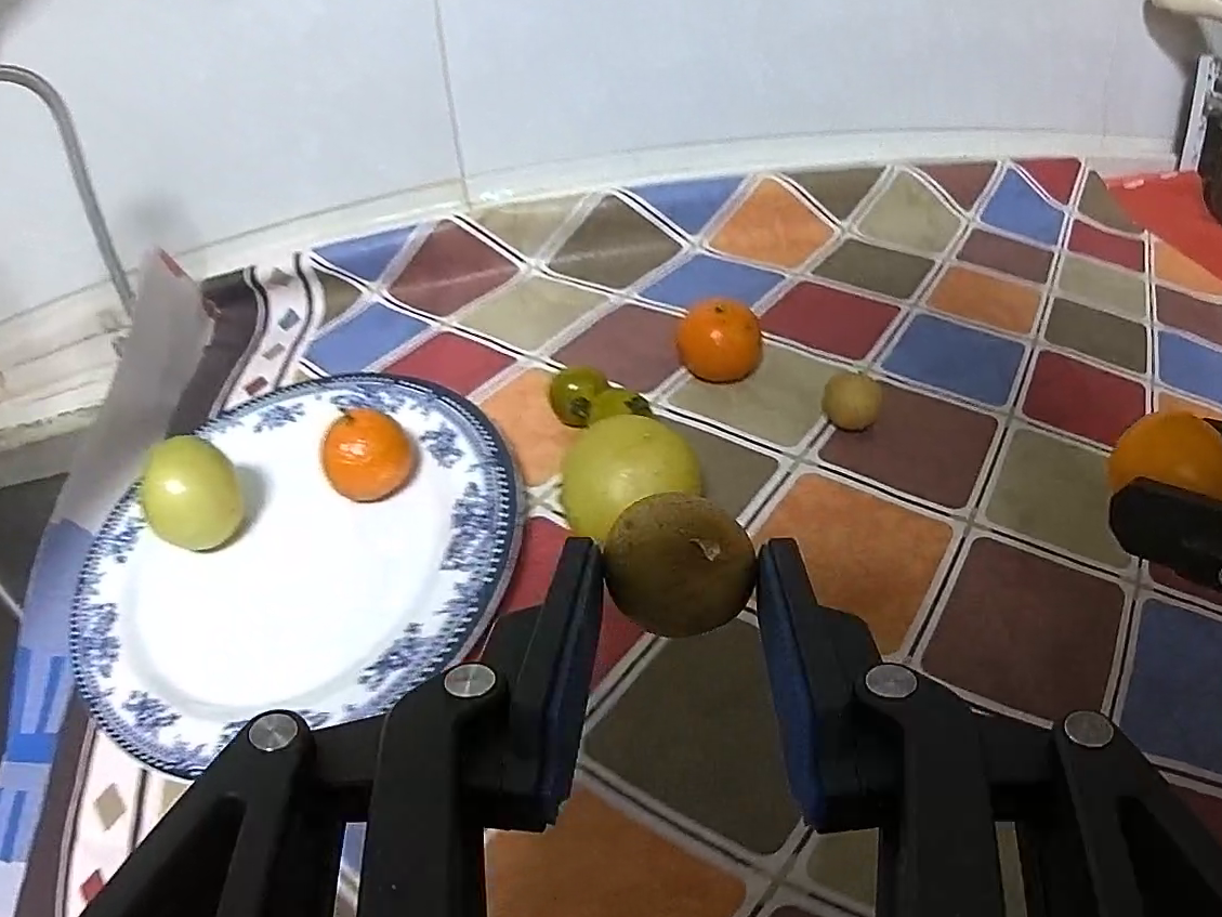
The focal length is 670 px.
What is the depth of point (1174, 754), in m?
0.149
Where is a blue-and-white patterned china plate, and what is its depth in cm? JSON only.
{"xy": [334, 602], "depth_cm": 21.8}
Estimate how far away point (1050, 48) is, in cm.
46.4
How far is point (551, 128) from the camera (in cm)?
41.7
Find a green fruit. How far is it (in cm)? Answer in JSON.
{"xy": [189, 490], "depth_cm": 21.7}
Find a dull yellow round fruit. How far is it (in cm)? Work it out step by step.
Pixel: (677, 563)
Opposite edges: (604, 564), (756, 564)
Apparent size = 756 - 604 = 152 px
True size ≈ 2.7 cm
Depth = focal length × true size / apparent size = 670 × 2.7 / 152 = 11.9 cm
